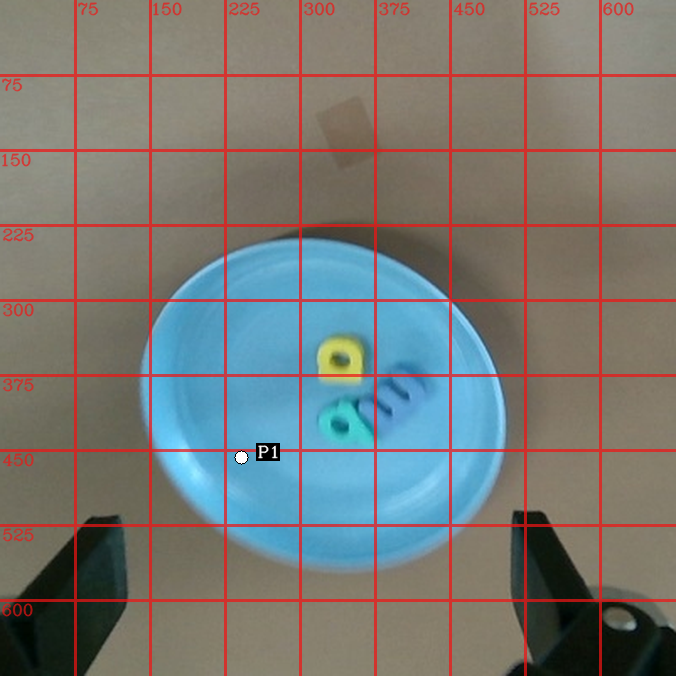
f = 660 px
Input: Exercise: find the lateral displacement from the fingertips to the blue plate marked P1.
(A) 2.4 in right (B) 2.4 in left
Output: B
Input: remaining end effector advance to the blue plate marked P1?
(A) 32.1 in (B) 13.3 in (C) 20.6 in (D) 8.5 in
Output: D
